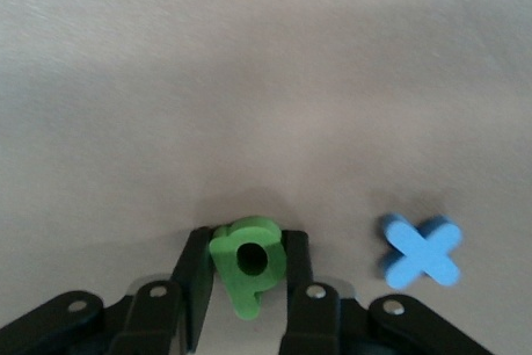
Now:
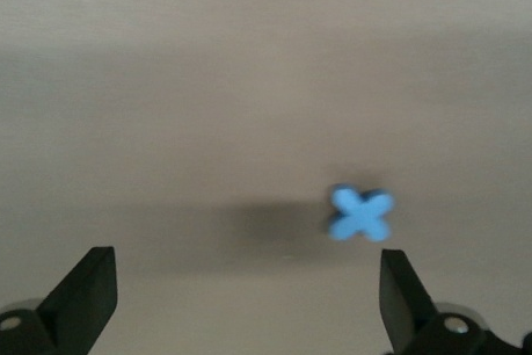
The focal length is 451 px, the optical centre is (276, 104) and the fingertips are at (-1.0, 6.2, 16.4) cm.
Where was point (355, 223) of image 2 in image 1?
[416, 264]
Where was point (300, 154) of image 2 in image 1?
[336, 181]
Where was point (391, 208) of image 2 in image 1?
[458, 241]
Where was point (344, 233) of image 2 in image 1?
[405, 278]
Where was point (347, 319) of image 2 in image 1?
out of view
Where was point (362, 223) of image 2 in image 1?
[425, 263]
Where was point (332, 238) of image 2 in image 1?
[390, 285]
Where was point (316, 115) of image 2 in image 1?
[352, 127]
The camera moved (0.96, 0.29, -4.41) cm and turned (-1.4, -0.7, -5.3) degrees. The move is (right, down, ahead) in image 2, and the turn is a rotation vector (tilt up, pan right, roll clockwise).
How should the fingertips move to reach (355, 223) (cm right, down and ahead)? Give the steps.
Same point in image 1: (416, 264)
Lens distortion: small
Corrected for the turn = (416, 264) rotated by (1.4, 0.7, 5.3) degrees = (406, 265)
Parallax in x = 406 - 355 = 51 px
Pixels from centre = 406 - 276 = 130 px
Depth = (focal length * move right - pixels from centre * move ahead) / parallax = (451 * 0.96 - 130 * (-4.41)) / 51 = (432.96 - (-573.3)) / 51 = 1006.26 / 51 = 19.7 cm
Right of the camera = (x - centre x) * depth / focal length = (355 - 276) * 19.7 / 451 = 3.5 cm
Down from the camera = (y - centre y) * depth / focal length = (223 - 104) * 19.7 / 451 = 5.2 cm
From the fingertips = (right, down, depth) - fingertips = (3.5, 5.2, 19.7) - (-1.0, 6.2, 16.4) = (4.5, -1.0, 3.3) cm
Between the fingers? no
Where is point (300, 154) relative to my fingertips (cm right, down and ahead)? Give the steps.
Same point in image 1: (336, 181)
Lens distortion: small
Corrected for the turn = (336, 181) rotated by (1.4, 0.7, 5.3) degrees = (335, 175)
Parallax in x = 335 - 300 = 35 px
Pixels from centre = 335 - 276 = 59 px
Depth = (focal length * move right - pixels from centre * move ahead) / parallax = (451 * 0.96 - 59 * (-4.41)) / 35 = (432.96 - (-260.19)) / 35 = 693.15 / 35 = 19.8 cm
Right of the camera = (x - centre x) * depth / focal length = (300 - 276) * 19.8 / 451 = 1.1 cm
Down from the camera = (y - centre y) * depth / focal length = (154 - 104) * 19.8 / 451 = 2.2 cm
From the fingertips = (right, down, depth) - fingertips = (1.1, 2.2, 19.8) - (-1.0, 6.2, 16.4) = (2.1, -4.0, 3.4) cm
Between the fingers? no
